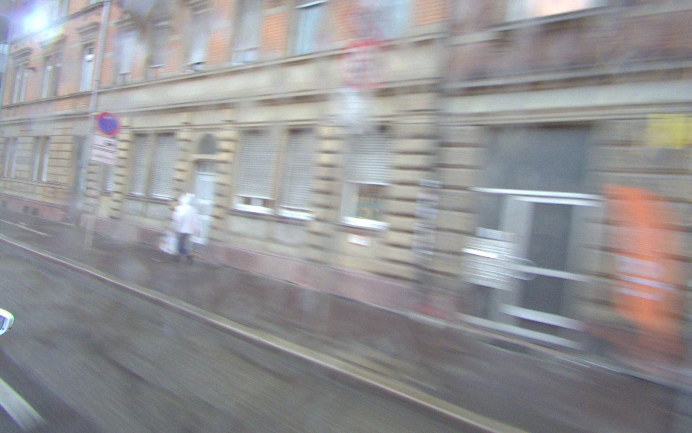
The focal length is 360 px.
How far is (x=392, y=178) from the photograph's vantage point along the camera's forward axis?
22.1 ft

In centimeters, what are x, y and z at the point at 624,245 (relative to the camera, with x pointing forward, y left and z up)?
(491, -382, -26)

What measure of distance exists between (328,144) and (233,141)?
3.07 m

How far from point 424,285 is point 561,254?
219 cm

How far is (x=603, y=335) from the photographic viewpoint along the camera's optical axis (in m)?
4.93

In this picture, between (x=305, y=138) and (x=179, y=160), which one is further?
(x=179, y=160)

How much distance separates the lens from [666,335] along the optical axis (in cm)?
430

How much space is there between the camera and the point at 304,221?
7.89 m

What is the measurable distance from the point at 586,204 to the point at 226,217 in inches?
306

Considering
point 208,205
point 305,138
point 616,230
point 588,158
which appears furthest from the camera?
point 208,205

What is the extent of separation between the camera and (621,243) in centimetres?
491

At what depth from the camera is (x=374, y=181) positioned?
7.27 metres

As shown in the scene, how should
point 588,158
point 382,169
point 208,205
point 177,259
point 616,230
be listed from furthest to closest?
point 208,205, point 177,259, point 382,169, point 588,158, point 616,230

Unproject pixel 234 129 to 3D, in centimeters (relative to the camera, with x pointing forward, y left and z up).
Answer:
(919, 293, 240)

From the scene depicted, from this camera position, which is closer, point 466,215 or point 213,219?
point 466,215

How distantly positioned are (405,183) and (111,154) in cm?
762

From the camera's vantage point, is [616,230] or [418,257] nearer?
[616,230]

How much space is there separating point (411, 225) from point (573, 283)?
8.68 feet

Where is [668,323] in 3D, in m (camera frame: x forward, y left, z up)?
(4.35, -3.92, -1.14)

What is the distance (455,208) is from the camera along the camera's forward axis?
616 centimetres

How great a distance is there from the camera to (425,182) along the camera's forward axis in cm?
639

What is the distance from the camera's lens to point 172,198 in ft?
33.7

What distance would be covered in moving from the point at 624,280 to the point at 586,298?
51 centimetres
